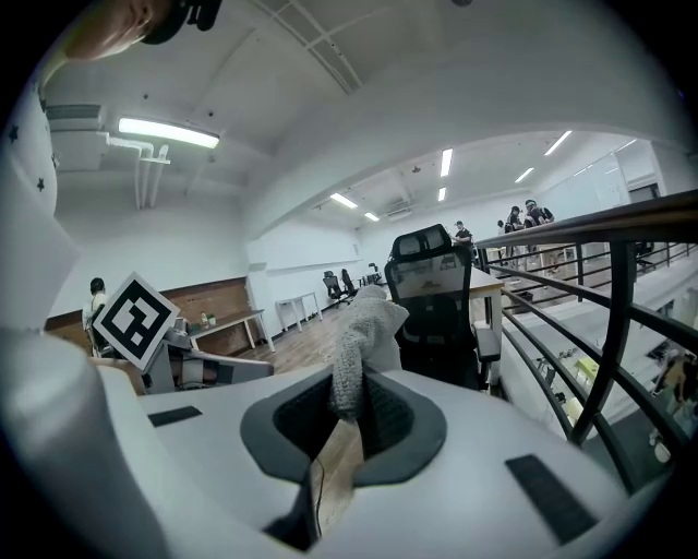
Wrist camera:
Can you tell how far the surface at 312,298 is from the camera? Tell me briefly.
14.8ft or so.

quick q: the chair at 440,299 under 4ft from the cam? Yes or no?
Yes

Do you have the cloth in sight? Yes or no?
Yes

